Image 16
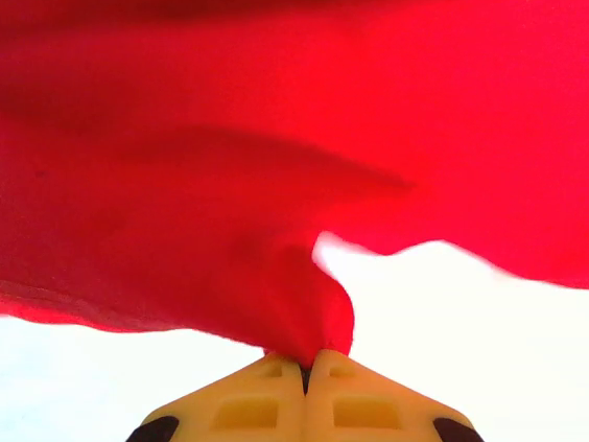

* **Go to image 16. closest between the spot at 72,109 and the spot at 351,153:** The spot at 72,109
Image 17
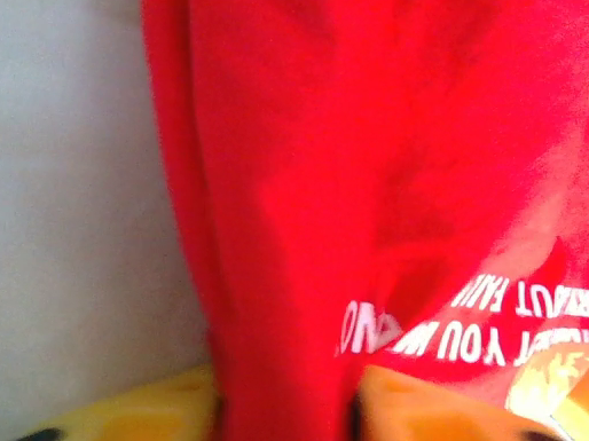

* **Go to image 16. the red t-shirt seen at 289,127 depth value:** 14 cm
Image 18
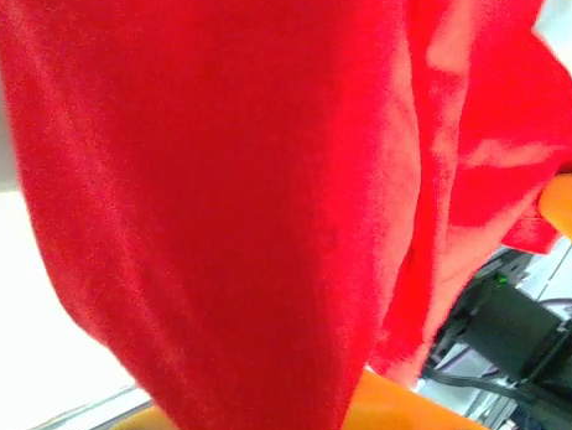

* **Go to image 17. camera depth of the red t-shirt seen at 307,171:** 7 cm
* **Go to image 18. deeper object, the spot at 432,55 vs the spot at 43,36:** The spot at 432,55
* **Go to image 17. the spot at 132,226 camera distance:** 7 cm
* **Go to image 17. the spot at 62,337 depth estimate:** 7 cm
